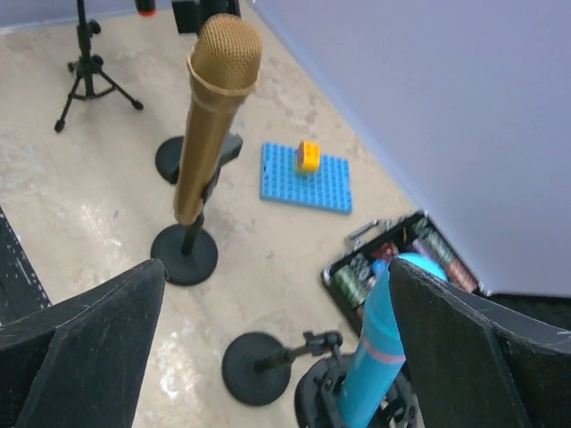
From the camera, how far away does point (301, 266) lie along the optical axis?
0.711 metres

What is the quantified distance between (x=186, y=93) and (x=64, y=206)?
0.340m

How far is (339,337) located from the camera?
376 mm

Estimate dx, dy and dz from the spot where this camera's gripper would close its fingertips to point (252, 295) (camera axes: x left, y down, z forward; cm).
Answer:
(5.1, 11.0, 50.7)

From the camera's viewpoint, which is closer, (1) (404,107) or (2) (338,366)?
(2) (338,366)

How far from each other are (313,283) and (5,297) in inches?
18.71

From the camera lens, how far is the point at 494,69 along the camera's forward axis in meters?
0.674

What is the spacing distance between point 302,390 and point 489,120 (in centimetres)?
61.3

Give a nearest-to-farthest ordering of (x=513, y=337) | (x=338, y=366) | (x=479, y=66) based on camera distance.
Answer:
(x=513, y=337)
(x=338, y=366)
(x=479, y=66)

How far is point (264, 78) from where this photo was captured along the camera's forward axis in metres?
0.907

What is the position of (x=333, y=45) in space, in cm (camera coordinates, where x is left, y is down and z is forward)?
(-11.2, -39.3, 91.1)

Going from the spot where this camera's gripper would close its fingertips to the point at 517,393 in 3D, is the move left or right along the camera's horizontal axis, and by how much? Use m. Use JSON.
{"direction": "right", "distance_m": 0.047}

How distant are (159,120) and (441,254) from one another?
0.618m

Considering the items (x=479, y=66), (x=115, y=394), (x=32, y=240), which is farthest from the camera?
(x=479, y=66)

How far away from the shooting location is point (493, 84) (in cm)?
68.5

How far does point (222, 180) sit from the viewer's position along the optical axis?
73.9 cm

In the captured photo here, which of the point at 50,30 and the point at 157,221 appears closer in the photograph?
the point at 157,221

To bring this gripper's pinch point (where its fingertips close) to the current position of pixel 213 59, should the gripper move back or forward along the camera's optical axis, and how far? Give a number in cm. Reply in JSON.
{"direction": "forward", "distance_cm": 9.2}

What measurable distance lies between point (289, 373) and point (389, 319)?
1.370ft

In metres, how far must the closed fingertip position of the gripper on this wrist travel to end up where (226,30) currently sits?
0.172

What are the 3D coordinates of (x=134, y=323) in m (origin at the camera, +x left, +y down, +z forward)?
(0.045, 0.033, 0.115)

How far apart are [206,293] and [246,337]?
0.096m

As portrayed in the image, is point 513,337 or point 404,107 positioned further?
point 404,107

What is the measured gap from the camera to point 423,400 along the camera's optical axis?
4.47 inches

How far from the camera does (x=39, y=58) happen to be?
0.726 metres

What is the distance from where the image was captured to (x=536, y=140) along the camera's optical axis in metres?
0.668

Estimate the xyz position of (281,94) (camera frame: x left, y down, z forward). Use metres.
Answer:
(0.009, -0.278, 0.902)
